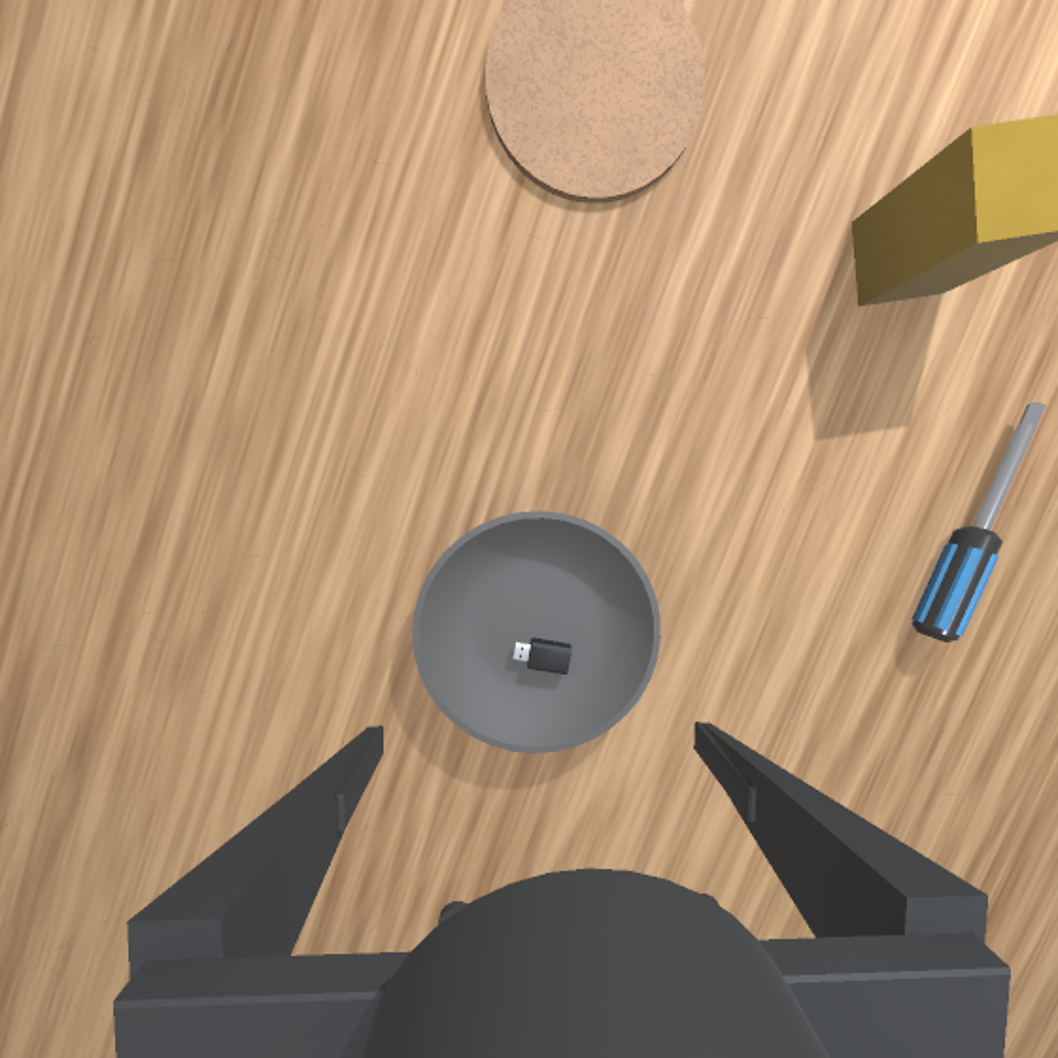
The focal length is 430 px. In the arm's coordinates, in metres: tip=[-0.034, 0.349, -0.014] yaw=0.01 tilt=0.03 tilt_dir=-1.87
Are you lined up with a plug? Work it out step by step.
Plug: at (545, 656)
Spot straight below the gripper: (533, 665)
Error right in the image ~ 0.005 m
Error up in the image ~ 0.004 m
Image right, in the arm's axes = (cos(yaw), sin(yaw)) = (cos(0.01), sin(0.01)) = (1.000, 0.010)
Image up, in the arm's axes = (-sin(yaw), cos(yaw)) = (-0.010, 1.000)
Move = error right * image right + error up * image up = 0.005 * (1.000, 0.010) + 0.004 * (-0.010, 1.000) = (0.005, 0.004) m
Goal = tip + move = (-0.034, 0.349) + (0.005, 0.004) = (-0.029, 0.353) m
Distance to move = sqrt(0.005**2 + 0.004**2) = 0.006 m
Lined up (within 0.02 m)? 0.006 < 0.02, so yes
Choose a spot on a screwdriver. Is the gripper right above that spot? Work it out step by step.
Screwdriver: at (972, 550)
Spot straight below the gripper: (533, 665)
Error right in the image ~ 0.195 m
Error up in the image ~ 0.053 m
Image right, in the arm's axes = (cos(yaw), sin(yaw)) = (cos(0.01), sin(0.01)) = (1.000, 0.010)
Image up, in the arm's axes = (-sin(yaw), cos(yaw)) = (-0.010, 1.000)
Move = error right * image right + error up * image up = 0.195 * (1.000, 0.010) + 0.053 * (-0.010, 1.000) = (0.194, 0.055) m
Goal = tip + move = (-0.034, 0.349) + (0.194, 0.055) = (0.160, 0.404) m
Distance to move = sqrt(0.194**2 + 0.055**2) = 0.202 m
Lined up (within 0.02 m)? 0.202 >= 0.02, so no
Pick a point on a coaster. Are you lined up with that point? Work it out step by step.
Coaster: at (594, 93)
Spot straight below the gripper: (533, 665)
Error right in the image ~ 0.022 m
Error up in the image ~ 0.244 m
Image right, in the arm's axes = (cos(yaw), sin(yaw)) = (cos(0.01), sin(0.01)) = (1.000, 0.010)
Image up, in the arm's axes = (-sin(yaw), cos(yaw)) = (-0.010, 1.000)
Move = error right * image right + error up * image up = 0.022 * (1.000, 0.010) + 0.244 * (-0.010, 1.000) = (0.020, 0.244) m
Goal = tip + move = (-0.034, 0.349) + (0.020, 0.244) = (-0.014, 0.593) m
Distance to move = sqrt(0.020**2 + 0.244**2) = 0.245 m
Lined up (within 0.02 m)? 0.245 >= 0.02, so no
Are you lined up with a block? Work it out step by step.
Block: at (962, 212)
Spot straight below the gripper: (533, 665)
Error right in the image ~ 0.145 m
Error up in the image ~ 0.175 m
Image right, in the arm's axes = (cos(yaw), sin(yaw)) = (cos(0.01), sin(0.01)) = (1.000, 0.010)
Image up, in the arm's axes = (-sin(yaw), cos(yaw)) = (-0.010, 1.000)
Move = error right * image right + error up * image up = 0.145 * (1.000, 0.010) + 0.175 * (-0.010, 1.000) = (0.143, 0.176) m
Goal = tip + move = (-0.034, 0.349) + (0.143, 0.176) = (0.109, 0.525) m
Distance to move = sqrt(0.143**2 + 0.176**2) = 0.227 m
Lined up (within 0.02 m)? 0.227 >= 0.02, so no
